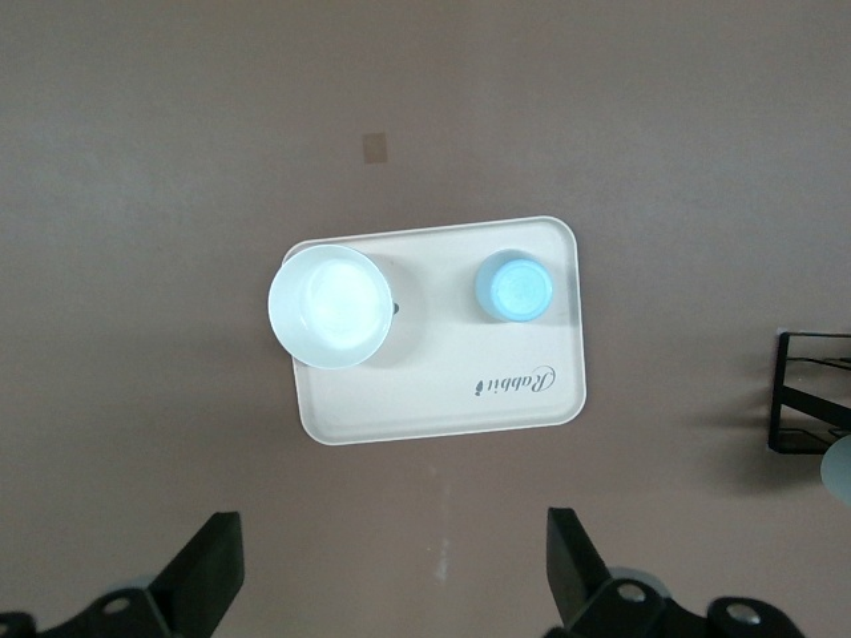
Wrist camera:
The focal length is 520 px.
For a 6 cm opening, is the white bowl @ x=329, y=293 narrow enough? Answer yes or no. Answer: No
Of the light blue cup @ x=512, y=285 and the white bowl @ x=329, y=293, which lies nearer to the camera? Answer: The light blue cup is nearer the lens.
